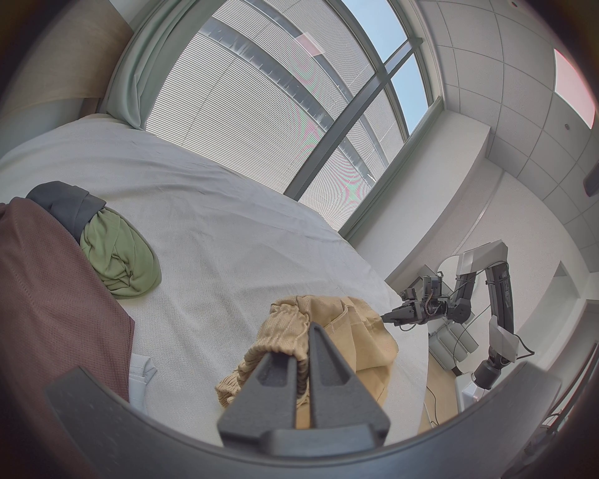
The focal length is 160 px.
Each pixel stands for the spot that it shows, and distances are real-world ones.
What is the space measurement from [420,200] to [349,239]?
108.6cm

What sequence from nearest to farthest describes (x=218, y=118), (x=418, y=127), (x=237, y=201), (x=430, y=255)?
(x=237, y=201) → (x=218, y=118) → (x=418, y=127) → (x=430, y=255)

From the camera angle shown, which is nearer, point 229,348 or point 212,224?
point 229,348

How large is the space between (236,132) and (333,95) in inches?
36.43

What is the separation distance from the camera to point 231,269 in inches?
11.82

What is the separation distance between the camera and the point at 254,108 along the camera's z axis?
91.7cm

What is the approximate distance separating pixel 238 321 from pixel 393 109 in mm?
2398

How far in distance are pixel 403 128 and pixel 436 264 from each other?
200.2 centimetres

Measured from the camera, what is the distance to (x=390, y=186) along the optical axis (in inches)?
77.35

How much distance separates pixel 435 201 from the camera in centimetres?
160.2

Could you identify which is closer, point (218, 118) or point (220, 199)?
point (220, 199)

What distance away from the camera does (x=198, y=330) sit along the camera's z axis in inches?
6.76

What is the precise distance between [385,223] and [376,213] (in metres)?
0.19

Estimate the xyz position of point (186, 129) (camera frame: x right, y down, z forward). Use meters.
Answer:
(-0.707, -0.692, 0.766)

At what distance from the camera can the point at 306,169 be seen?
144.1 cm

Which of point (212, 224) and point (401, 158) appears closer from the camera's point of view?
point (212, 224)

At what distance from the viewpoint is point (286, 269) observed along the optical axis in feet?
1.40

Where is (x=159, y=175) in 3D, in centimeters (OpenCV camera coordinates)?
(-41.2, -19.1, 36.8)

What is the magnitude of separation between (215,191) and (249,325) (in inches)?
19.46

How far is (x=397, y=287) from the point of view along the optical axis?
2251 millimetres

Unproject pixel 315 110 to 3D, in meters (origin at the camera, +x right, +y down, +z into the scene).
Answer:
(0.143, -1.106, 1.158)

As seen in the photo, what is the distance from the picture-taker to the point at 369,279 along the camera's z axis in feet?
2.84

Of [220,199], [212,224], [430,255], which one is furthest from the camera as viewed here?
[430,255]
